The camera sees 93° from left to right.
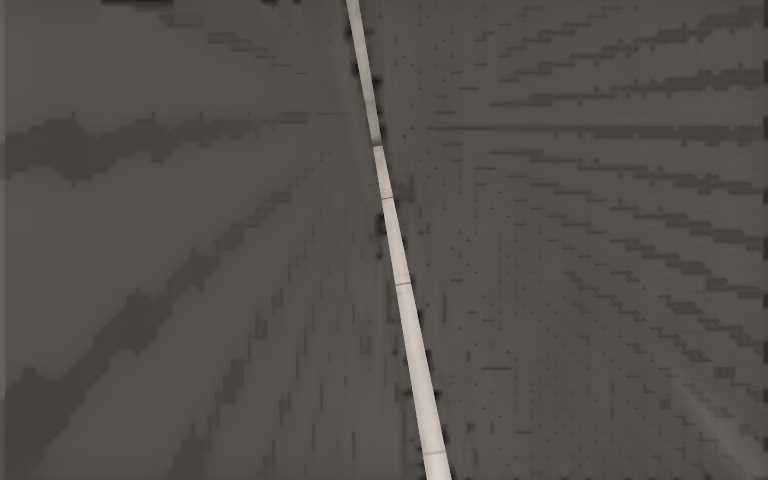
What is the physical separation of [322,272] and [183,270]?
6.5 cm

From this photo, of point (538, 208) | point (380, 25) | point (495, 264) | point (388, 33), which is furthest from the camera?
point (380, 25)

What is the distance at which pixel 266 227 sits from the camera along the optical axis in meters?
0.061

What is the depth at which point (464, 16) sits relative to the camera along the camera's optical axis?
13.3cm

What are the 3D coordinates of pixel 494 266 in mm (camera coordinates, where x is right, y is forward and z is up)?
(46, 153, -11)

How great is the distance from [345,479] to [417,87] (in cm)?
26.8

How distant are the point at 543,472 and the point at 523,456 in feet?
0.088

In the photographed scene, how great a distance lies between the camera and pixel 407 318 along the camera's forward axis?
4.229 ft

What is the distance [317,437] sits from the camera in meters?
0.069

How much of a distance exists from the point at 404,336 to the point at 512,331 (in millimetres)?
1130

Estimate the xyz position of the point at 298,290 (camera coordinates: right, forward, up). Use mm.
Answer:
(-17, 74, -10)

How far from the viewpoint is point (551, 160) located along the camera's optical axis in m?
0.086

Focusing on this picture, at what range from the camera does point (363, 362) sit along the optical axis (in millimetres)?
149

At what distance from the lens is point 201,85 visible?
0.046 metres

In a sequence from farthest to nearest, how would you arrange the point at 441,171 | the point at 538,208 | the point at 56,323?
the point at 441,171 > the point at 538,208 > the point at 56,323

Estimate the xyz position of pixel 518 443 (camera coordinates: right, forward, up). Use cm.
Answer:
(6.0, 16.5, -9.1)

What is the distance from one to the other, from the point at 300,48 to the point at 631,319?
5.04 inches

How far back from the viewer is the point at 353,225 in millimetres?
207

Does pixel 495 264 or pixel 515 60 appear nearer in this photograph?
pixel 515 60

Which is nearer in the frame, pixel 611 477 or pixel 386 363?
pixel 611 477

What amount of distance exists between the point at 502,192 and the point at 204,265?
0.348 ft

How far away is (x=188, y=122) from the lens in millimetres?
41

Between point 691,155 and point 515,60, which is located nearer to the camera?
point 691,155
